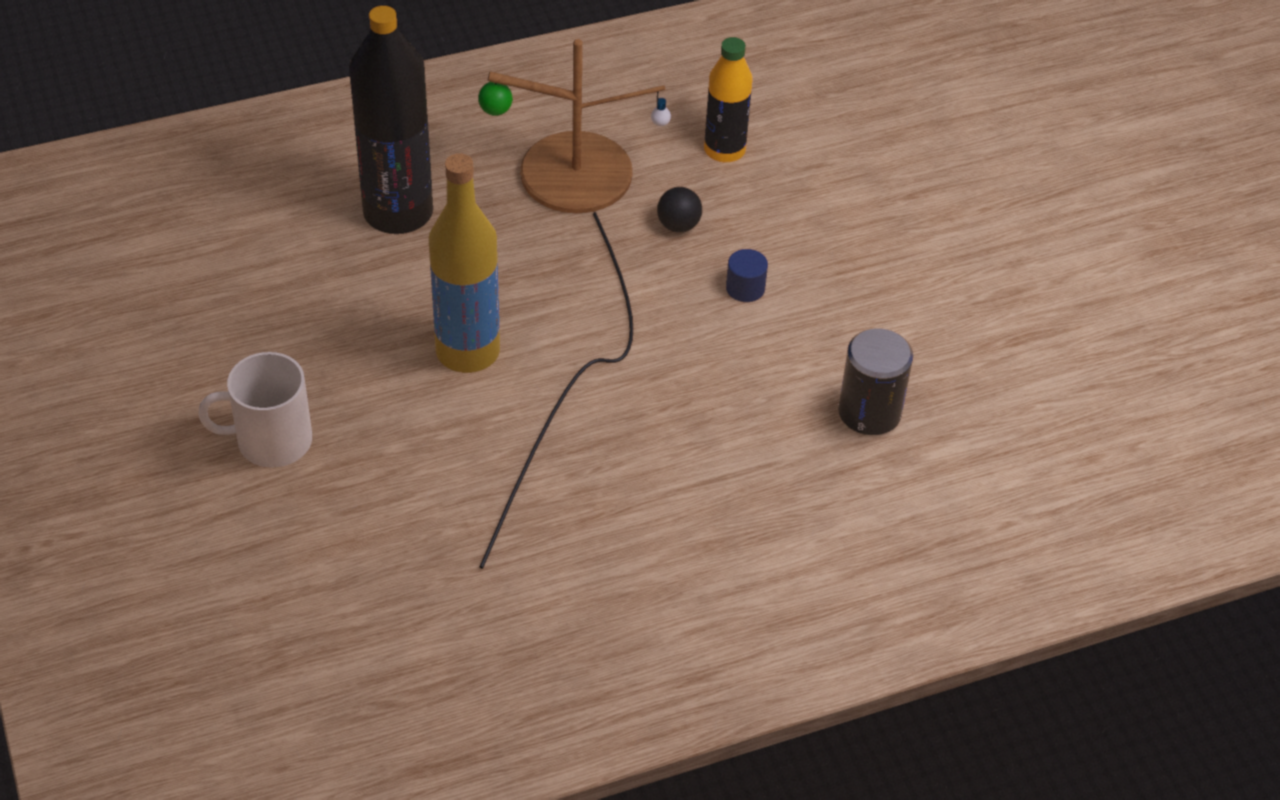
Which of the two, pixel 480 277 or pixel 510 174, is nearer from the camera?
pixel 480 277

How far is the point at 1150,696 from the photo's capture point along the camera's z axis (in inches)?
126.12

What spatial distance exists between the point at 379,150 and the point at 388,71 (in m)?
0.116

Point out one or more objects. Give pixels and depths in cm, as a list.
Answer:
- bottle (464, 276): 236.6 cm
- cylinder (746, 275): 254.3 cm

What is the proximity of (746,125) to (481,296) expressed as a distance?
493 mm

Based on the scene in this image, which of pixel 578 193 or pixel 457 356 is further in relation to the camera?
pixel 578 193

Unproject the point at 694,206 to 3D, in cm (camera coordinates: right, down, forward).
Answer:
(6.7, -23.7, 261.3)

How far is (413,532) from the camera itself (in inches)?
92.20

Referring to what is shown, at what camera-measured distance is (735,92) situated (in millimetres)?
2642

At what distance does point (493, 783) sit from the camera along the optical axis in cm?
214.5

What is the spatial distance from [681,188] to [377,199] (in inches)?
14.62

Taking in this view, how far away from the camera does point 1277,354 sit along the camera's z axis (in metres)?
2.550

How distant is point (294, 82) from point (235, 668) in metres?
2.014

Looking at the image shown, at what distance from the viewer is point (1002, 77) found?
112.38 inches

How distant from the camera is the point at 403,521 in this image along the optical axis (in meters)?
2.351

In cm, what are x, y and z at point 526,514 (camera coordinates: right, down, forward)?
(-12.6, 12.7, 236.3)

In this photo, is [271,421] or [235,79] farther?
[235,79]

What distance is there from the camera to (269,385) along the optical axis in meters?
2.409
